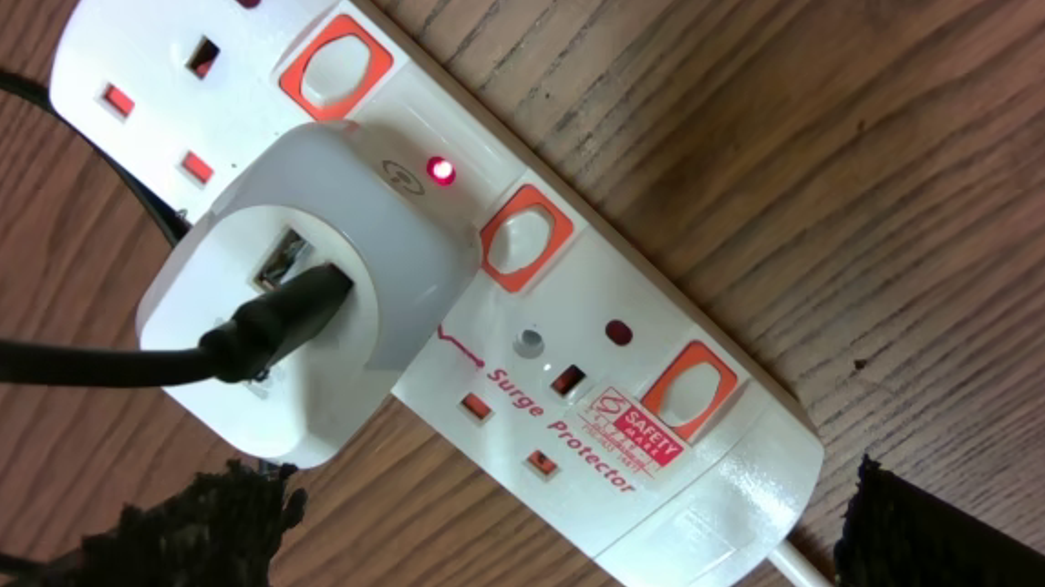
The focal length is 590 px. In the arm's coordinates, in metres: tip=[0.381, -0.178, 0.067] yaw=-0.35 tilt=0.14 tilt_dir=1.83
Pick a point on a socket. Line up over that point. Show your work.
Socket: pixel (591, 376)
Spot straight below the gripper: (584, 370)
Gap right in the picture ≈ 0.002 m
Gap up in the picture ≈ -0.002 m
Picture right, in the arm's axes = (cos(yaw), sin(yaw)) = (cos(-0.35), sin(-0.35)) = (0.939, -0.343)
Picture up, in the arm's axes = (-sin(yaw), cos(yaw)) = (0.343, 0.939)
Move = gap right × picture right + gap up × picture up = 0.002 × (0.939, -0.343) + (-0.002) × (0.343, 0.939) = (0.001, -0.003) m
Goal = tip + move = (0.381, -0.178) + (0.001, -0.003) = (0.382, -0.181) m
Distance to move = √(0.001² + (-0.003)²) = 0.003 m
Lined up to begin with (within 0.02 m)? 0.003 < 0.02, so yes
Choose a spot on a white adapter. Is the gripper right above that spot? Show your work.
White adapter: pixel (382, 221)
Spot straight below the gripper: (584, 370)
Gap right in the picture ≈ -0.033 m
Gap up in the picture ≈ 0.041 m
Picture right, in the arm's axes = (cos(yaw), sin(yaw)) = (cos(-0.35), sin(-0.35)) = (0.939, -0.343)
Picture up, in the arm's axes = (-sin(yaw), cos(yaw)) = (0.343, 0.939)
Move = gap right × picture right + gap up × picture up = -0.033 × (0.939, -0.343) + 0.041 × (0.343, 0.939) = (-0.017, 0.050) m
Goal = tip + move = (0.381, -0.178) + (-0.017, 0.050) = (0.364, -0.128) m
Distance to move = √((-0.017)² + 0.050²) = 0.053 m
Lined up (within 0.02 m)? 0.053 ≥ 0.02, so no
